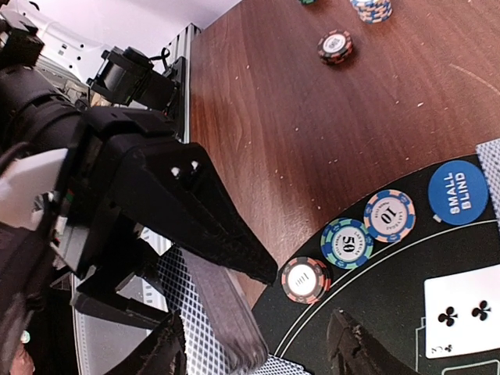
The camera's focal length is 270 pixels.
Question: Looking at the image, is the blue button situated on the gripper's left or right?
Answer: Right.

Question: How far above or below the gripper's pointing line does the blue button sit in the in-hand camera, in mm?
Answer: Up by 24 mm.

Question: What depth would a depth sensor at the camera report for the blue button, in mm?
Answer: Roughly 156 mm.

